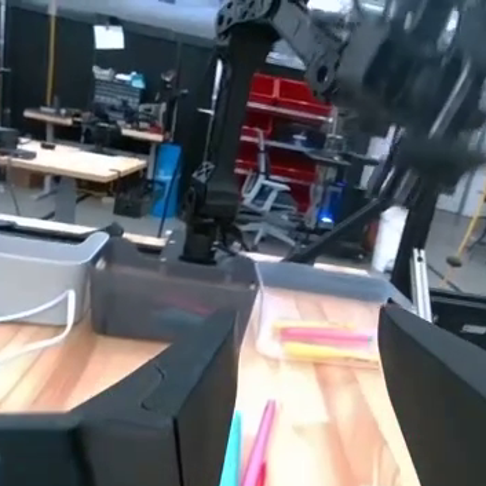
hand-frame displacement to the pink marker located at (255,468) = 2 cm left, 23 cm down, 18 cm forward
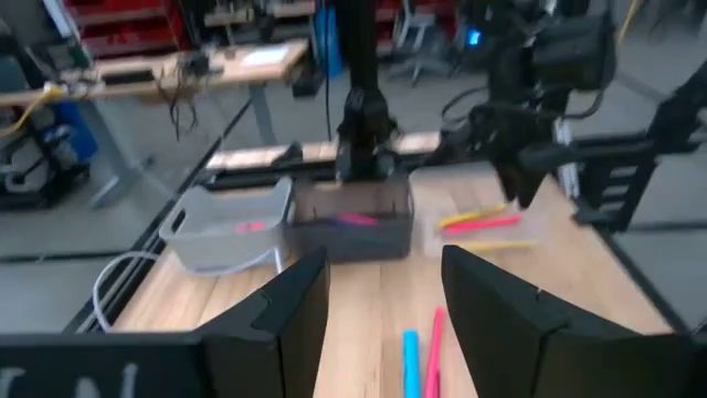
hand-frame displacement to the pink marker located at (431,375) = 7 cm right, 26 cm down, 21 cm forward
